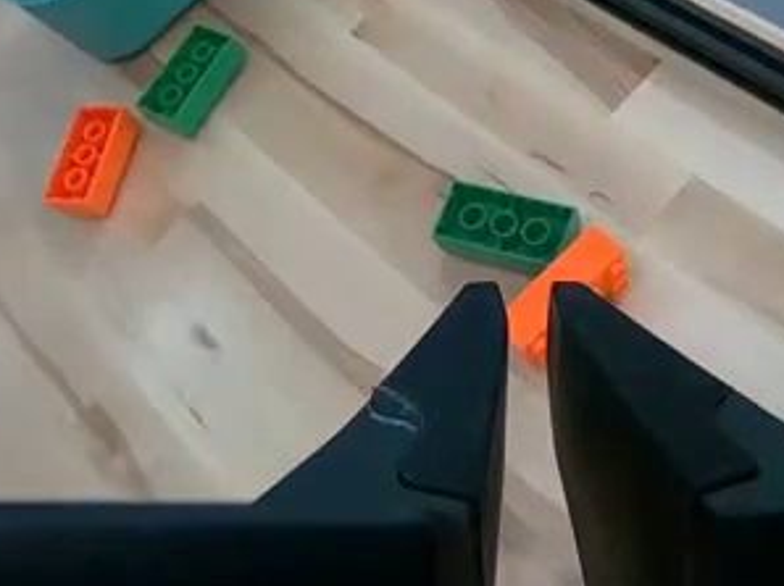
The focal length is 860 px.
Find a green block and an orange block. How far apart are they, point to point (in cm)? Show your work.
Green block: at (506, 229), depth ≈ 41.2 cm
Orange block: at (606, 256), depth ≈ 37.9 cm
Difference in the image plane ≈ 4.4 cm
Depth difference = 41.2 - 37.9 = 3.3 cm
Straight-line distance = √(difference in the image plane² + depth difference²) = √(4.4² + 3.3²) = 5.5 cm
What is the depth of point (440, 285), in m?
0.43
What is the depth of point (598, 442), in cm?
8.2
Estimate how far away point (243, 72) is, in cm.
52.3
